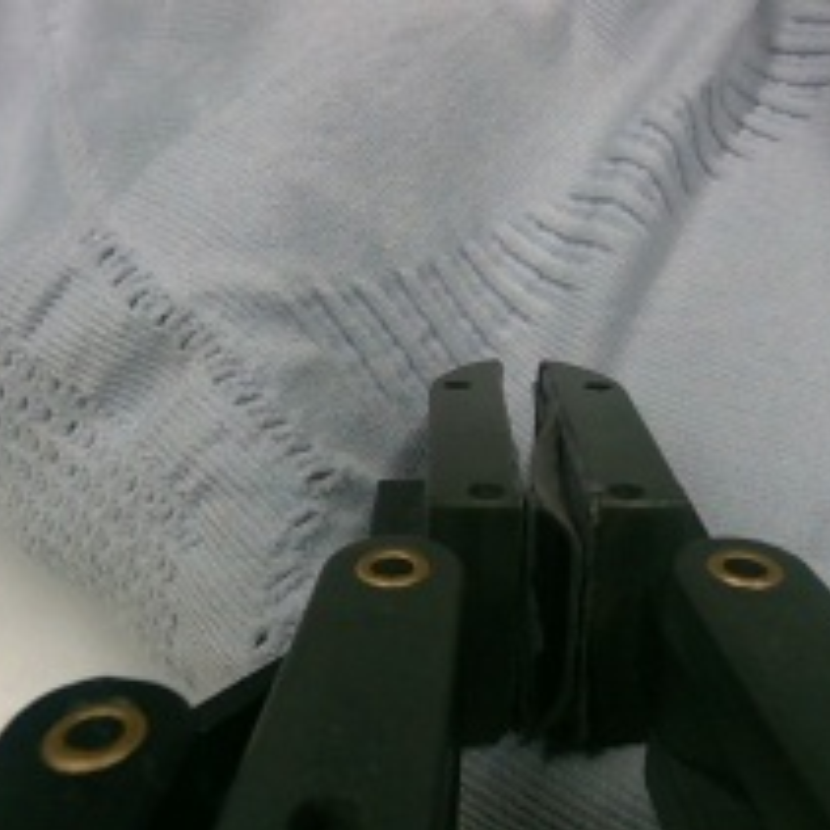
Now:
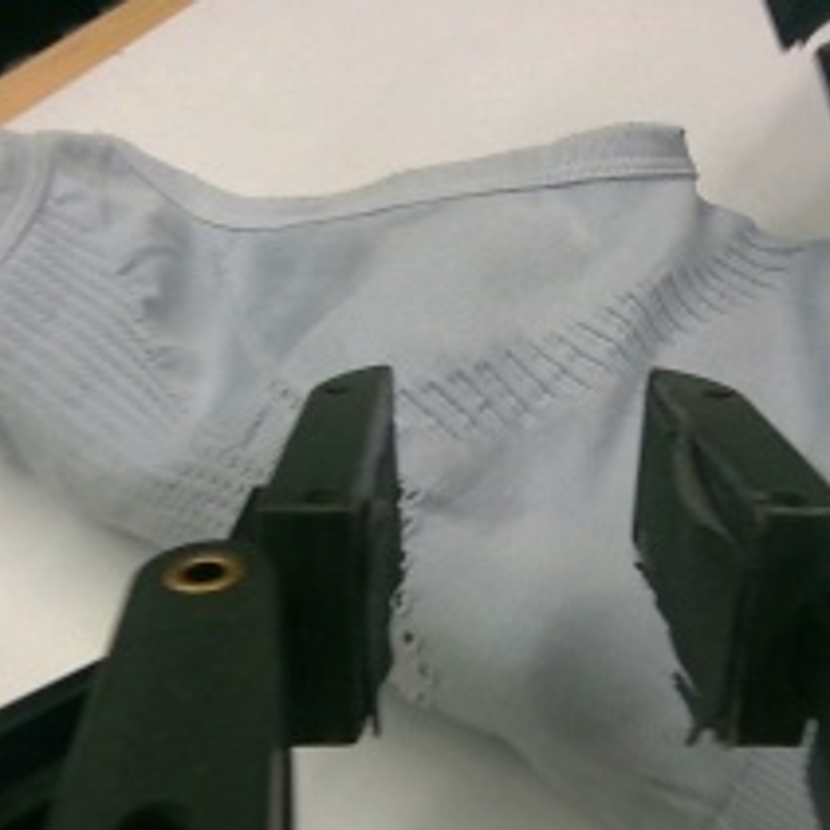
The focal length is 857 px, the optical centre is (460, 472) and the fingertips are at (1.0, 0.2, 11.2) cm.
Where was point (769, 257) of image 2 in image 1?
out of view
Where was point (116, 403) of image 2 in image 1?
out of view
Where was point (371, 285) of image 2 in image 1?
[270, 83]
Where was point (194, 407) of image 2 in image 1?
out of view
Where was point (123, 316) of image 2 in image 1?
out of view
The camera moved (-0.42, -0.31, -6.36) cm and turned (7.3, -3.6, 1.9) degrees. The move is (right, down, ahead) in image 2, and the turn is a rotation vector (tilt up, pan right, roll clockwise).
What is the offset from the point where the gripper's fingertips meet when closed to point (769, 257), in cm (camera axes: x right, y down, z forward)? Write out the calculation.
Match in image 1: out of view, so can't triangulate
Depth ~ 22.9 cm
Right of the camera = (x - centre x) * depth / focal length = (769 - 460) * 22.9 / 857 = 8.3 cm
Down from the camera = (y - centre y) * depth / focal length = (257 - 472) * 22.9 / 857 = -5.7 cm
Offset = (right, down, depth) - fingertips = (8.3, -5.7, 22.9) - (1.0, 0.2, 11.2) = (7.3, -5.9, 11.7) cm
Would closing now pinch that exact spot? no
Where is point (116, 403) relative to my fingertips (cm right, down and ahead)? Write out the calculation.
Match in image 1: out of view, so can't triangulate
Depth ~ 19.5 cm
Right of the camera = (x - centre x) * depth / focal length = (116 - 460) * 19.5 / 857 = -7.8 cm
Down from the camera = (y - centre y) * depth / focal length = (403 - 472) * 19.5 / 857 = -1.6 cm
Offset = (right, down, depth) - fingertips = (-7.8, -1.6, 19.5) - (1.0, 0.2, 11.2) = (-8.8, -1.8, 8.3) cm
Would closing now pinch that exact spot? no
